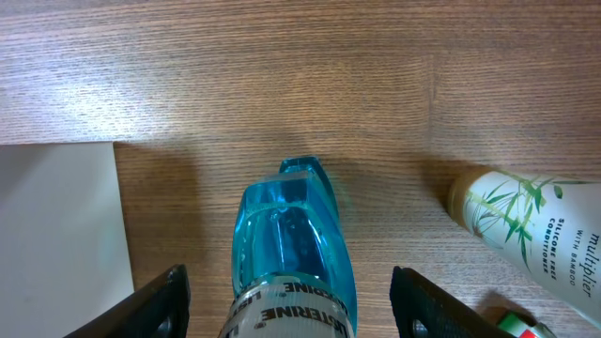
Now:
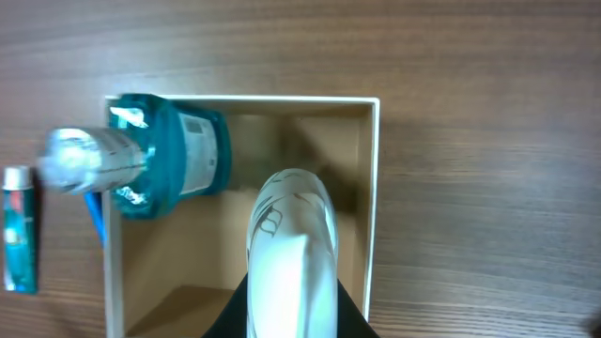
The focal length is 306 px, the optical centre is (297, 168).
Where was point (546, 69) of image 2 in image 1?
[333, 59]
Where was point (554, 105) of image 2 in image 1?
[348, 104]
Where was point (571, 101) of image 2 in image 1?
[368, 98]
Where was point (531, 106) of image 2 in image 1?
[320, 107]
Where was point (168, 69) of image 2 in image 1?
out of view
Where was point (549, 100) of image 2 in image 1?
[342, 99]
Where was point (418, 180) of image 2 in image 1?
[195, 211]
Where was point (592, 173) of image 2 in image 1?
[401, 187]
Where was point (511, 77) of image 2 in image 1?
[292, 72]
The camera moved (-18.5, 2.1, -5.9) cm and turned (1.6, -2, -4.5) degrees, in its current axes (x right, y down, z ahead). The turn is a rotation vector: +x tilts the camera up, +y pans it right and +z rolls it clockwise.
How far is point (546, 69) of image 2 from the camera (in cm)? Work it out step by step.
In image 1: (333, 59)
Lens distortion: small
Corrected for the turn = (333, 59) rotated by (-1.6, 2, 4.5) degrees = (352, 72)
Disparity in x = 352 - 546 = -194 px
Pixels from centre = 352 - 297 = 55 px
Depth = (focal length * move right - pixels from centre * move ahead) / disparity = (306 * (-18.5) - 55 * (-5.9)) / (-194) = (-5661 - (-324.5)) / (-194) = -5336.5 / (-194) = 27.5 cm
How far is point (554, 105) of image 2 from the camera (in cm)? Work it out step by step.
In image 1: (348, 104)
Lens distortion: small
Corrected for the turn = (348, 104) rotated by (-1.6, 2, 4.5) degrees = (363, 117)
Disparity in x = 363 - 554 = -191 px
Pixels from centre = 363 - 297 = 66 px
Depth = (focal length * move right - pixels from centre * move ahead) / disparity = (306 * (-18.5) - 66 * (-5.9)) / (-191) = (-5661 - (-389.4)) / (-191) = -5271.6 / (-191) = 27.6 cm
